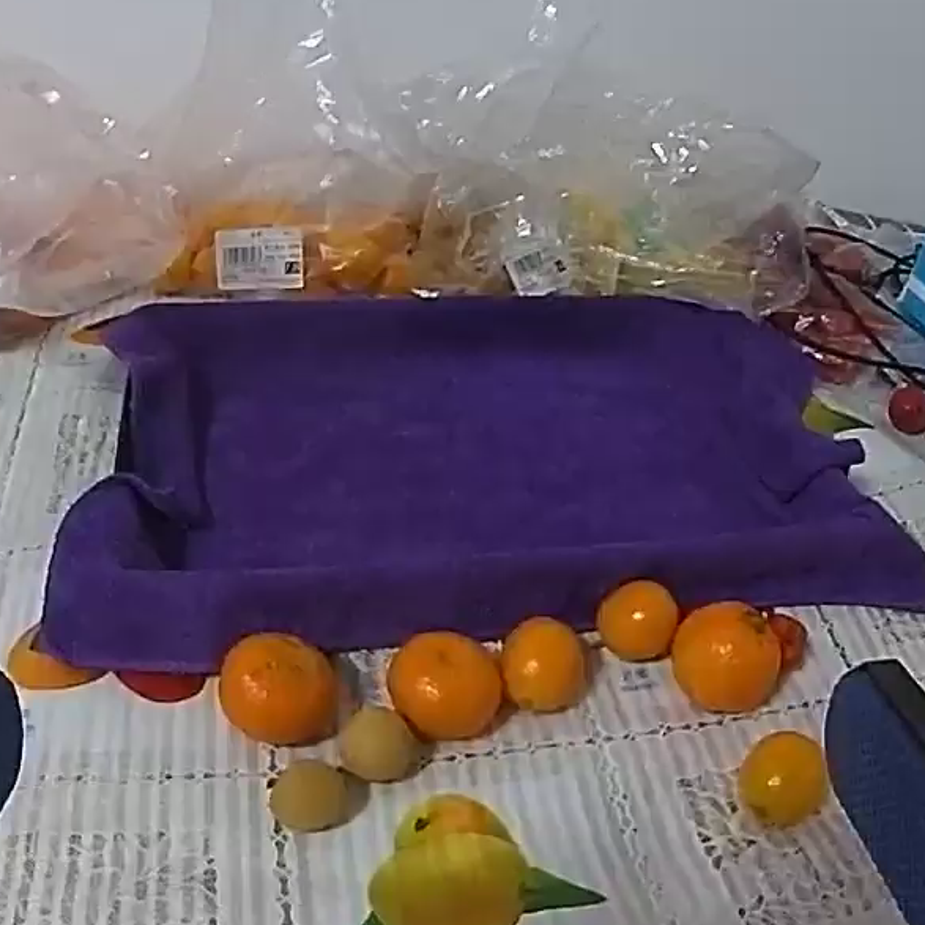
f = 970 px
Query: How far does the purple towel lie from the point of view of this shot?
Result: 458 millimetres, roughly.
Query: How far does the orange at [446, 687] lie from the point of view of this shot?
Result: 334 millimetres, roughly.
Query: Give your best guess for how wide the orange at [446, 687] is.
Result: It's about 42 millimetres across.
